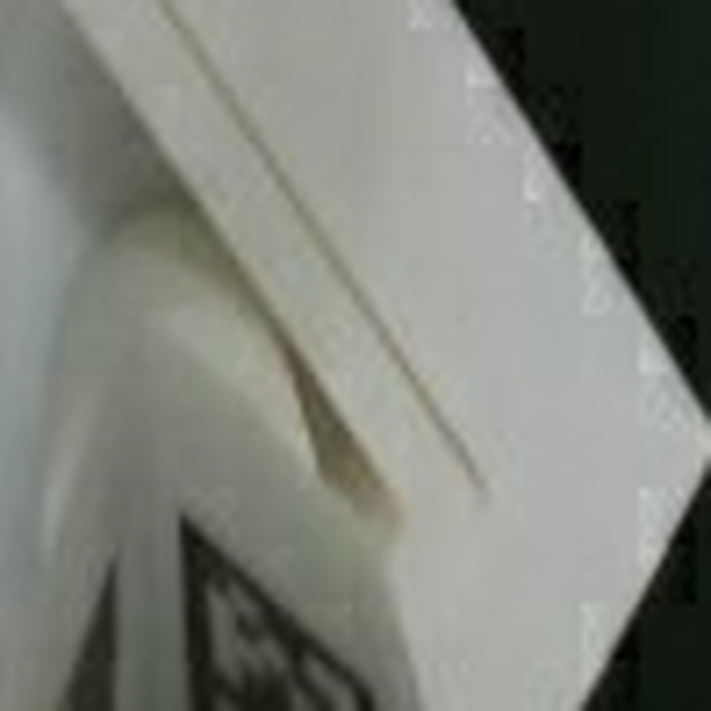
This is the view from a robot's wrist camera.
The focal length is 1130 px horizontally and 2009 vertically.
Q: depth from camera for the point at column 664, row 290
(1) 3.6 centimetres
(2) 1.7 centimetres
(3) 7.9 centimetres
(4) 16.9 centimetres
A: (4) 16.9 centimetres
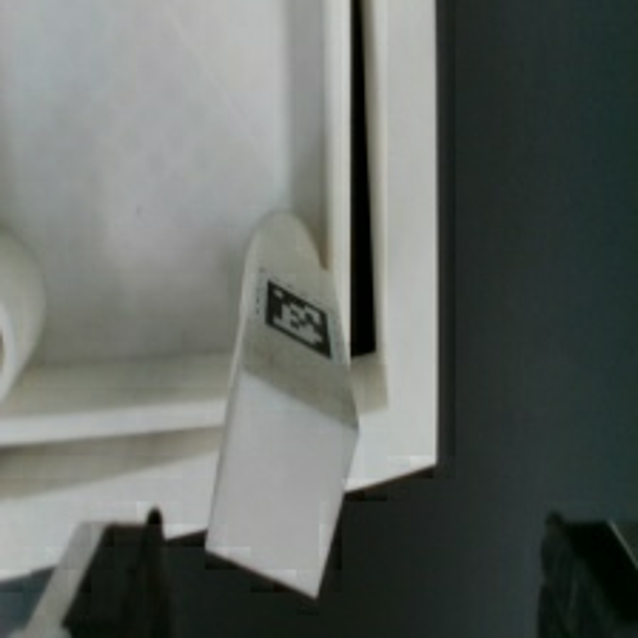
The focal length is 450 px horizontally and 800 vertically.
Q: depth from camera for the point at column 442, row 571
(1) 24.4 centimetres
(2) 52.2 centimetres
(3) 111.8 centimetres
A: (1) 24.4 centimetres
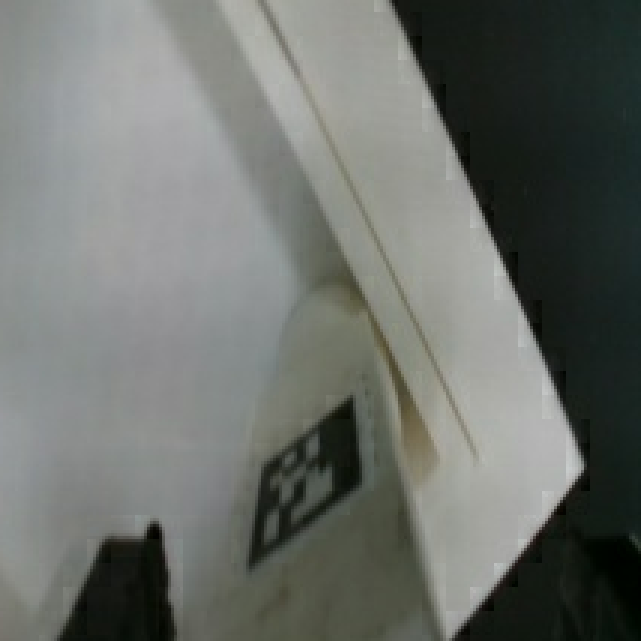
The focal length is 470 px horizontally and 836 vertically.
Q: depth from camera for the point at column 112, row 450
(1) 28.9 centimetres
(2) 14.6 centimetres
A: (2) 14.6 centimetres
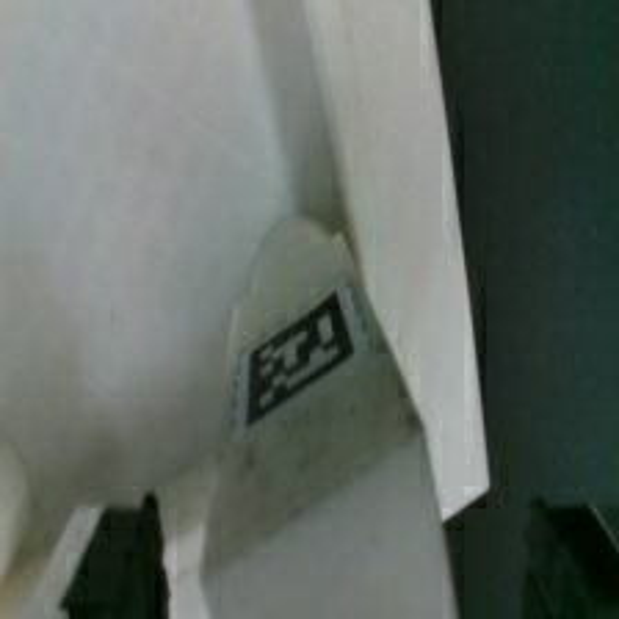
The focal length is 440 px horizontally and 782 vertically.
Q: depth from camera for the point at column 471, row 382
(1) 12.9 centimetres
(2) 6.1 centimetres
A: (1) 12.9 centimetres
